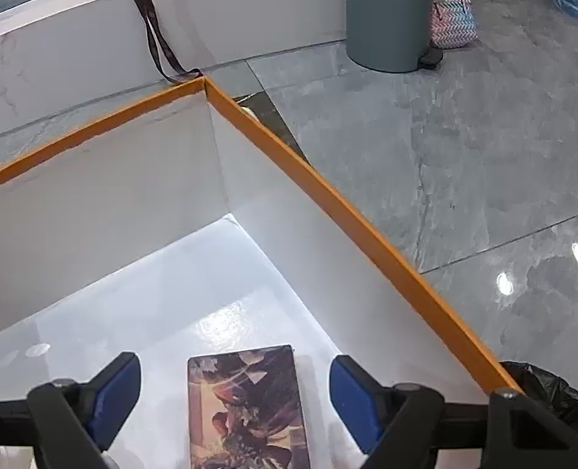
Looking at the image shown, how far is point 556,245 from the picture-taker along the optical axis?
2.561 ft

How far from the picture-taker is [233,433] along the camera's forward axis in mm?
198

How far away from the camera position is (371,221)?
0.839 meters

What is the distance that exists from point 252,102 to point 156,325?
0.928 metres

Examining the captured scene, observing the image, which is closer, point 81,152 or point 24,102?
point 81,152

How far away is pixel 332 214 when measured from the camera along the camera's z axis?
7.18 inches

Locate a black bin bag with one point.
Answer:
[559,408]

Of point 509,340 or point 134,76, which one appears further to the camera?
point 134,76

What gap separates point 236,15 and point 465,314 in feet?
3.104

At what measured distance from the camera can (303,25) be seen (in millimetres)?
1228

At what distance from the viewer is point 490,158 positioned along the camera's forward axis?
943 millimetres

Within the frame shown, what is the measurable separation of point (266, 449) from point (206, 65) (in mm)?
1202

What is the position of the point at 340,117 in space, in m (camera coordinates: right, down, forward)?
(0.122, -0.273, 1.049)

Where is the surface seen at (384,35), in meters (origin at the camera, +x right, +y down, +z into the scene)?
(0.260, -0.522, 1.109)

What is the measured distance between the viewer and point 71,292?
0.276 metres

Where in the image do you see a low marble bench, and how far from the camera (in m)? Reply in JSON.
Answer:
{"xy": [61, 46], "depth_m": 1.024}

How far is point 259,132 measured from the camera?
0.205 meters

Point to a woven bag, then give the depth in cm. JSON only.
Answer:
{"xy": [452, 15], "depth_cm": 119.1}

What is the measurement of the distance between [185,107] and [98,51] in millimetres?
1034

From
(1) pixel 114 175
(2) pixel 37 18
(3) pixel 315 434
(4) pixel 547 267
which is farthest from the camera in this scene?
(2) pixel 37 18

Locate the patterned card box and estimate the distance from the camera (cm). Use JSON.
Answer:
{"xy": [248, 415], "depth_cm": 20.4}
